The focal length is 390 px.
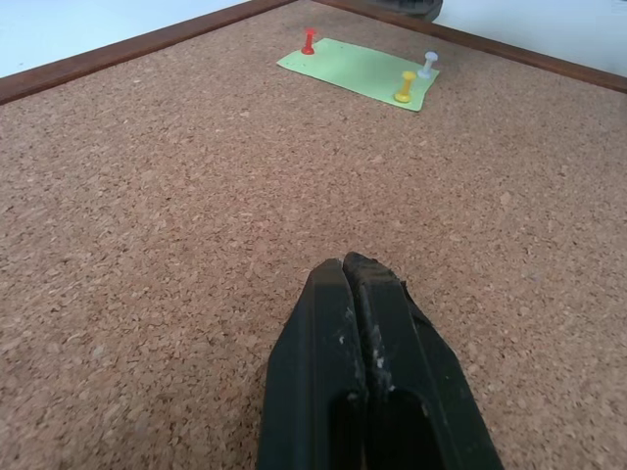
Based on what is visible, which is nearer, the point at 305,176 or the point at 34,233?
the point at 34,233

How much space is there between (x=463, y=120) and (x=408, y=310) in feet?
0.45

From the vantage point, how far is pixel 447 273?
117mm

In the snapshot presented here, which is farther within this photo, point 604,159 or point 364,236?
point 604,159

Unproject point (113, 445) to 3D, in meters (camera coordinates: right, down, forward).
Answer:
(-0.042, 0.044, 0.079)

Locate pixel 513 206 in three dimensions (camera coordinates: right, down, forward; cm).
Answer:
(7.4, -1.2, 14.1)

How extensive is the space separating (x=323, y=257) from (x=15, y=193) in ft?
0.34

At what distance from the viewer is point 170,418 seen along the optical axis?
8.4cm

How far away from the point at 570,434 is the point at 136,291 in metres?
0.11

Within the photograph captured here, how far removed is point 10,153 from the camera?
137 millimetres

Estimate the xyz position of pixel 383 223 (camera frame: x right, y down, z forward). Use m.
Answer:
(0.024, -0.005, 0.129)

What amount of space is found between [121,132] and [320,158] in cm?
8.0

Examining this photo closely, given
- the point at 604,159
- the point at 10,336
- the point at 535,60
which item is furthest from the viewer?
the point at 535,60

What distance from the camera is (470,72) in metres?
0.22

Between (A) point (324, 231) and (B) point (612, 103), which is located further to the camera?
(B) point (612, 103)

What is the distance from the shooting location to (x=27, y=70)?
175mm

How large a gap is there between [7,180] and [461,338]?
153mm

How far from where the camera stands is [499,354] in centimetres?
10.0

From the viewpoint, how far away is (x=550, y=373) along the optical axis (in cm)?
9.8

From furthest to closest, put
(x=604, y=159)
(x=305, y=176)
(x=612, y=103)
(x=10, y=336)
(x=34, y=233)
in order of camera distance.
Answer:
1. (x=612, y=103)
2. (x=604, y=159)
3. (x=305, y=176)
4. (x=34, y=233)
5. (x=10, y=336)

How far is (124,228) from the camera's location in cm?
11.8

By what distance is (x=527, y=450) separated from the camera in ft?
0.28

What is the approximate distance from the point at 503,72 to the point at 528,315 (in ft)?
0.56
